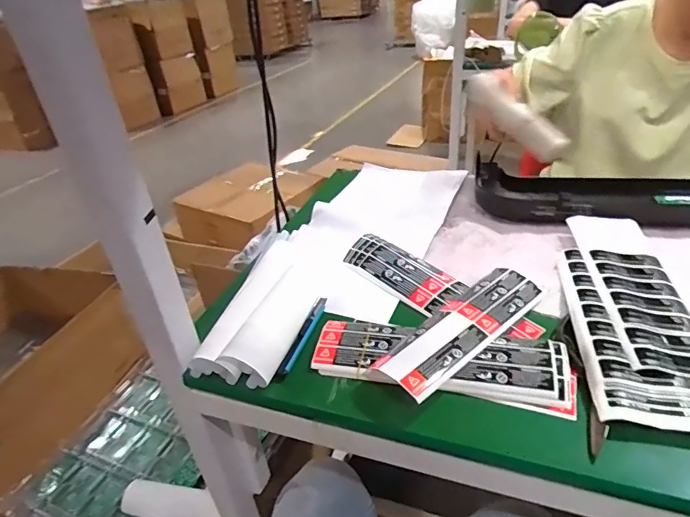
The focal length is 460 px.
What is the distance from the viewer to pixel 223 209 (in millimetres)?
2413

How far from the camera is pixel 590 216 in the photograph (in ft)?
2.18

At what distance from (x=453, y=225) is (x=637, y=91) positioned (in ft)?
1.65

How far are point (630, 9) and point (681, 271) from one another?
579 mm

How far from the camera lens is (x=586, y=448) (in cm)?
39.5

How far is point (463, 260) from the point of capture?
0.63 meters

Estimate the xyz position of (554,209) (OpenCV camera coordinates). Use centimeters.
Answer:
(30.8, -7.1, 67.1)

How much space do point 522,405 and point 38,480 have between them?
1.04 m

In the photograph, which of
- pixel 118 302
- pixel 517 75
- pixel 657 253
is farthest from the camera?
pixel 118 302

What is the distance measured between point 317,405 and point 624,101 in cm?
85.6

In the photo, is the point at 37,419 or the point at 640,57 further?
the point at 37,419

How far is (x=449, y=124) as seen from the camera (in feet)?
7.12

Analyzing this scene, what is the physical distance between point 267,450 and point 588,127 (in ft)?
3.15

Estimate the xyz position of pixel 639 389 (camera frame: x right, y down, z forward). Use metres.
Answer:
(0.270, 0.120, 0.419)

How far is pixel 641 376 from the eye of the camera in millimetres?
428

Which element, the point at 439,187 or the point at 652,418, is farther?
the point at 439,187

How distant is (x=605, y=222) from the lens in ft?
2.13

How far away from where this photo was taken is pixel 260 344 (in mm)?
509

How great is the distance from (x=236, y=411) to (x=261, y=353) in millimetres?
75

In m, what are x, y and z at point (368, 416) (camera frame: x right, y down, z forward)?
(0.023, 0.154, 0.447)

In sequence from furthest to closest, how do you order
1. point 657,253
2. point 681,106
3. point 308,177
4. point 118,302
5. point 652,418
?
point 308,177, point 118,302, point 681,106, point 657,253, point 652,418

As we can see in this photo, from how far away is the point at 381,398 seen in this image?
0.47m

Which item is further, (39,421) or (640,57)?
(39,421)
